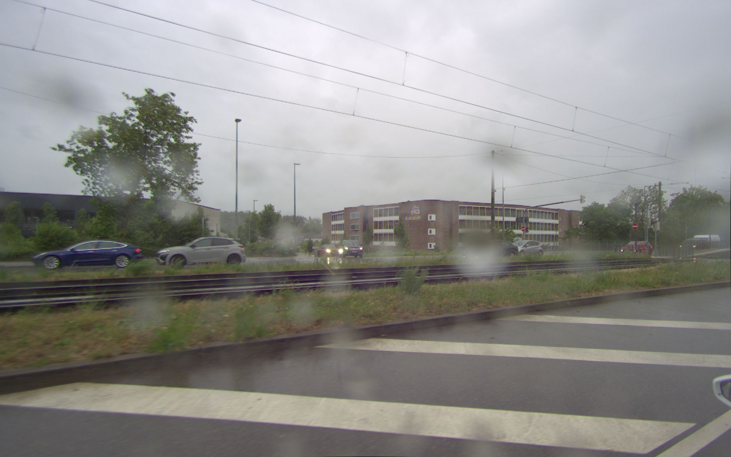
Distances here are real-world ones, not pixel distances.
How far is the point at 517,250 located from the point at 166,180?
23031mm

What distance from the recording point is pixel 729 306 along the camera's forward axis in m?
8.09

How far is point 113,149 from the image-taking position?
2301 centimetres

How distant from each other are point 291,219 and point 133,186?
14.5 meters

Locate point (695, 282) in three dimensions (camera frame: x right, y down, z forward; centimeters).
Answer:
(961, 143, 1101)

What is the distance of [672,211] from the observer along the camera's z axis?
248 feet

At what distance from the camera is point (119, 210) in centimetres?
2553

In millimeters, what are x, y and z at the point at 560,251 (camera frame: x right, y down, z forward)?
(12341, 1281, 24119)

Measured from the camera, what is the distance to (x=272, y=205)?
43.0 metres

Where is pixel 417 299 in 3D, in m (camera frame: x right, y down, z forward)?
(0.89, 1.19, 6.77)

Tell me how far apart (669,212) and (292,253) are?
245 ft

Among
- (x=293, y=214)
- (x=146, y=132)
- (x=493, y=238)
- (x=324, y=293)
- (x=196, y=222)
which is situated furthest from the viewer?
(x=493, y=238)

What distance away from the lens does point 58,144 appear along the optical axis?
22845 millimetres

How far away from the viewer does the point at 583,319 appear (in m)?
6.66

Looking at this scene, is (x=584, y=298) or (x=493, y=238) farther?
(x=493, y=238)

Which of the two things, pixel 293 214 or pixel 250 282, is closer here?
pixel 250 282

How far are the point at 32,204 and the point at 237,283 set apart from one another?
86.8 metres

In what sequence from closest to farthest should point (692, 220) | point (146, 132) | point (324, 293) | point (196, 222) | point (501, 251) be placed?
point (324, 293) < point (501, 251) < point (146, 132) < point (196, 222) < point (692, 220)

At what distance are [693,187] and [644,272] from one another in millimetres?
83243

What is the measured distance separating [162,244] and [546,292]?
87.6 feet

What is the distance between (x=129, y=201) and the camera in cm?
2539

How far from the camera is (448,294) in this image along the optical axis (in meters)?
7.74

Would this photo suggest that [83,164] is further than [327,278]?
Yes
